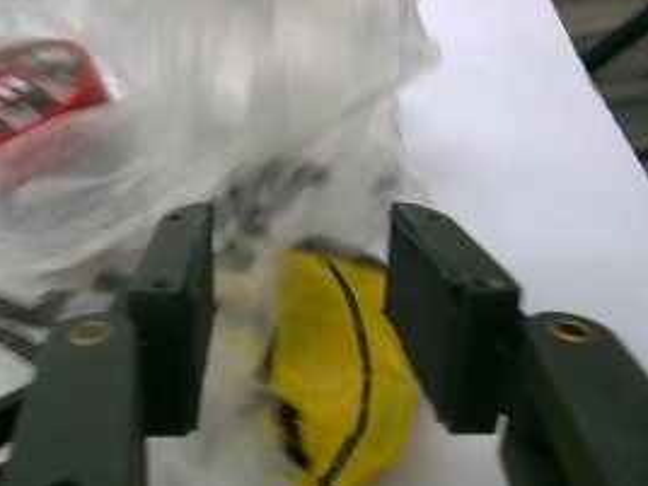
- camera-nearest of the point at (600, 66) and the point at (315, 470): point at (315, 470)
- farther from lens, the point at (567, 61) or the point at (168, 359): point at (567, 61)
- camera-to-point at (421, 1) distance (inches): 12.4
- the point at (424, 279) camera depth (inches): 3.4
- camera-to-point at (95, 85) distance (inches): 5.9
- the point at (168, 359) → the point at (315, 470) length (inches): 2.9
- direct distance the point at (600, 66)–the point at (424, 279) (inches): 56.4
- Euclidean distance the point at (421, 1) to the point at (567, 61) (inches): 3.9
